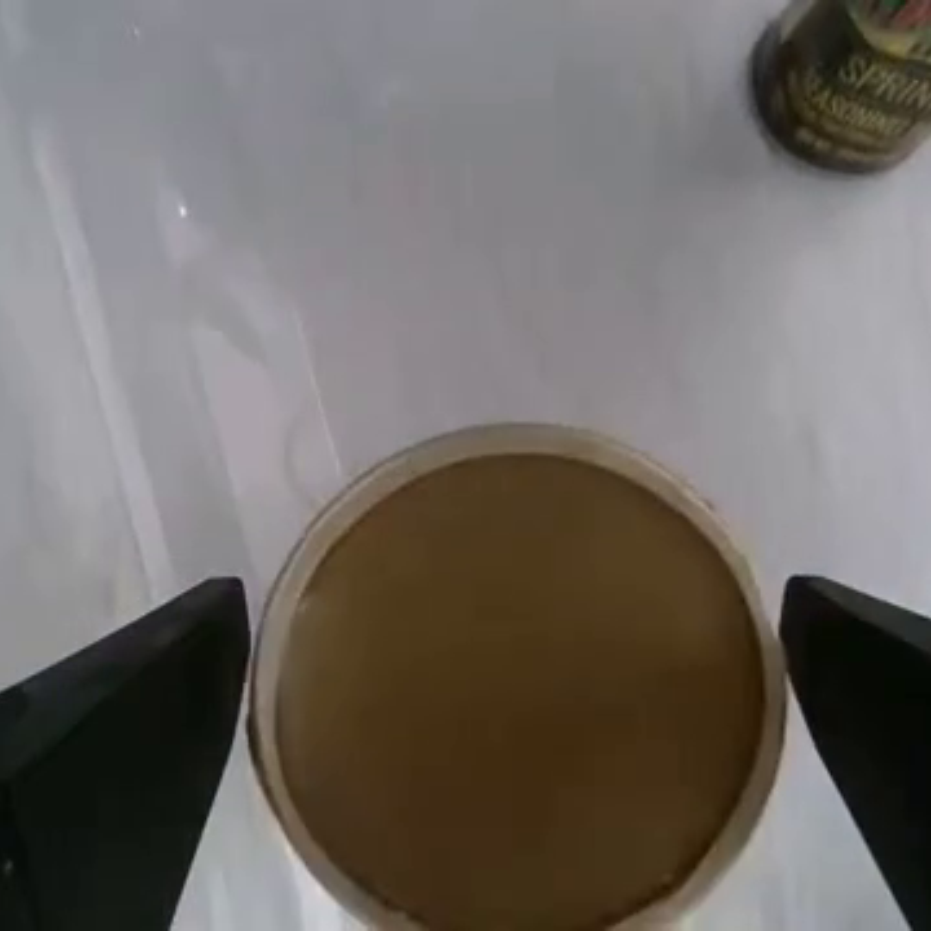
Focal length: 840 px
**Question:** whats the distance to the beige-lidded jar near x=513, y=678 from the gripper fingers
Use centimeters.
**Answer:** 1.2

